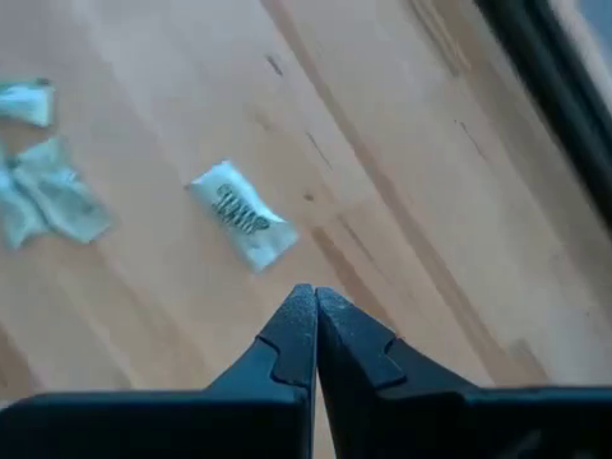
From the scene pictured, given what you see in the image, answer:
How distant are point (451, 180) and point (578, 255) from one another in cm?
8.4

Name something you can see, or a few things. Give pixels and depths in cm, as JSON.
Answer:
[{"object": "lone pale green paper sachet", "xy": [241, 216], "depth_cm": 22.3}]

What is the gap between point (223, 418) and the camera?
3.5cm

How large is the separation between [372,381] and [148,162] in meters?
0.20

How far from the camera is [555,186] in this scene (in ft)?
0.78

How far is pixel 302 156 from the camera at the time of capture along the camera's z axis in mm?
229

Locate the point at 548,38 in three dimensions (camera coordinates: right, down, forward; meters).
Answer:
(0.123, -0.097, 0.217)

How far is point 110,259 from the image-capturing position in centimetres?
22.7

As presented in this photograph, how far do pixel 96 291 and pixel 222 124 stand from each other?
11.9 cm

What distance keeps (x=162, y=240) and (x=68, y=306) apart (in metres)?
0.07

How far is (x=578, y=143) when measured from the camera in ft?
0.76

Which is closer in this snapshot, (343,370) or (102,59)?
(343,370)

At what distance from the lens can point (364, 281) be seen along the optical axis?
23.6 centimetres

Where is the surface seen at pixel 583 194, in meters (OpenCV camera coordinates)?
(0.154, -0.020, 0.239)

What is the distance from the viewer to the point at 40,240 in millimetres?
224

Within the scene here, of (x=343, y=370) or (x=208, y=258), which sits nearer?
(x=343, y=370)

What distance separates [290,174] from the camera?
0.751 feet

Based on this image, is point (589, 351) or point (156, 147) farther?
point (589, 351)
